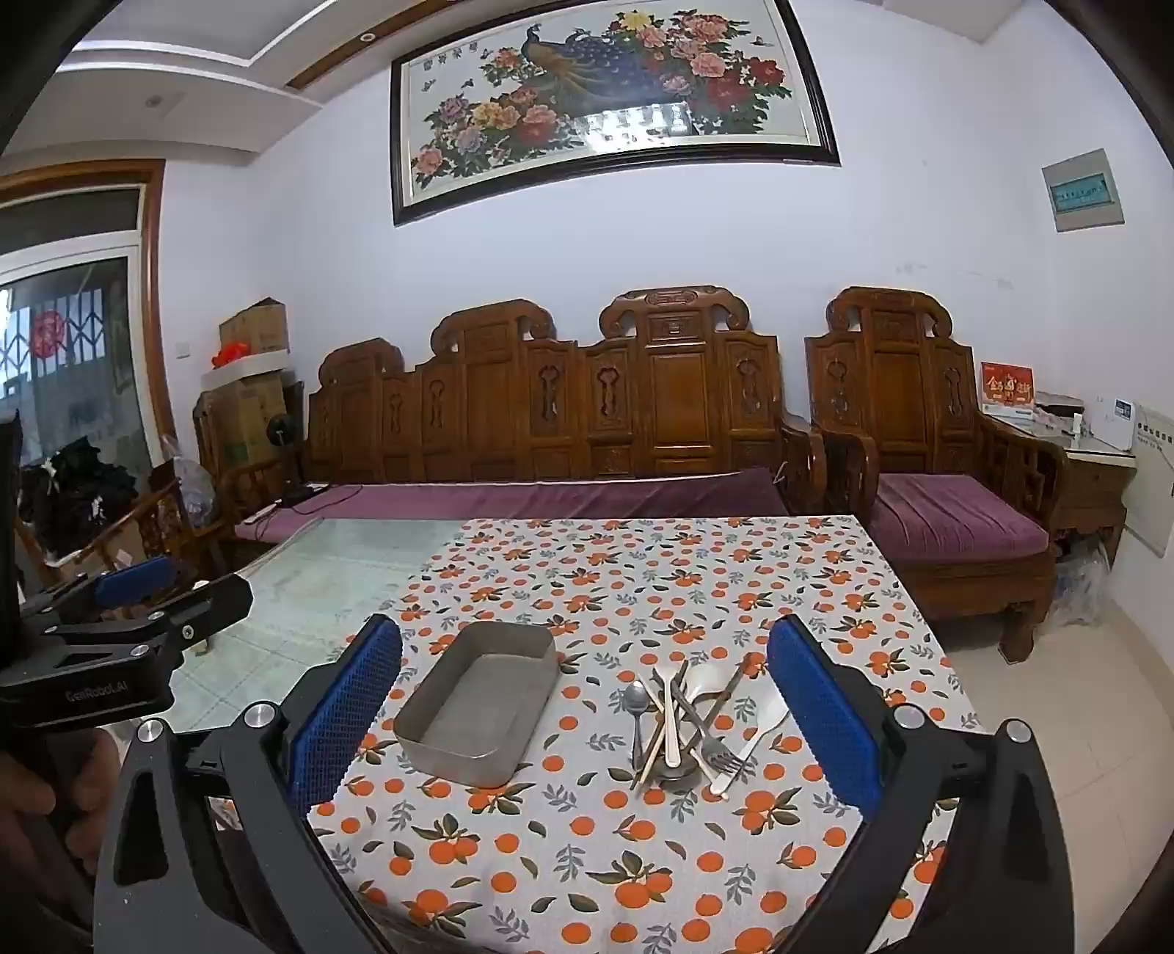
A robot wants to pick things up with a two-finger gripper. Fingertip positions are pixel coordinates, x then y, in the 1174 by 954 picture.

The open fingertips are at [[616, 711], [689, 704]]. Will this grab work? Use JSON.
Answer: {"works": false, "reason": "off_balance"}

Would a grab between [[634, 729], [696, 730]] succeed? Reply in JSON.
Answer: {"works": true}

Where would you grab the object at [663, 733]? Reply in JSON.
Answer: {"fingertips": [[620, 741], [701, 744]]}

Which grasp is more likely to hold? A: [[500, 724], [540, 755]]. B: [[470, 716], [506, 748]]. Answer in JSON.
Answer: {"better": "A", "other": "finger_hits_object"}

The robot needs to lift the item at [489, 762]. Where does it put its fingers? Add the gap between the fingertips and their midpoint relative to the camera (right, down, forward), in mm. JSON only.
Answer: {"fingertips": [[504, 727], [536, 751]], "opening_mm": 48, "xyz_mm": [-65, 244, 403]}

